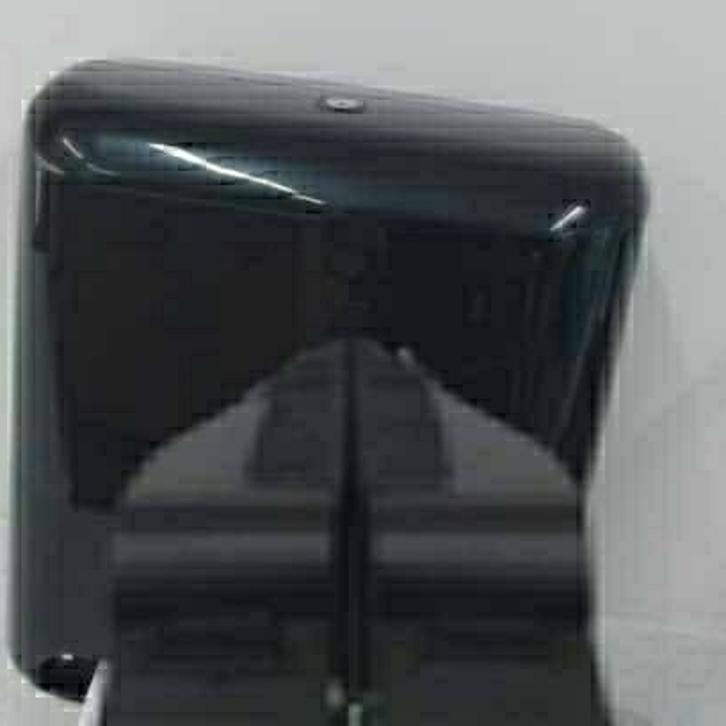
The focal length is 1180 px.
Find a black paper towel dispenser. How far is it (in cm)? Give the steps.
Pixel: (330, 266)
Edges: (14, 387), (601, 418)
Span in pixels = sqrt((601 - 14)**2 + (418 - 387)**2) = 588 px
Actual span ~ 28.6 cm
Depth = focal length * actual span / span in pixels = 1180 * 28.6 / 588 = 57.4 cm
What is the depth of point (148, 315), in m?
0.548
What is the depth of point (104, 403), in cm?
56.1
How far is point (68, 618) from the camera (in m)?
0.596
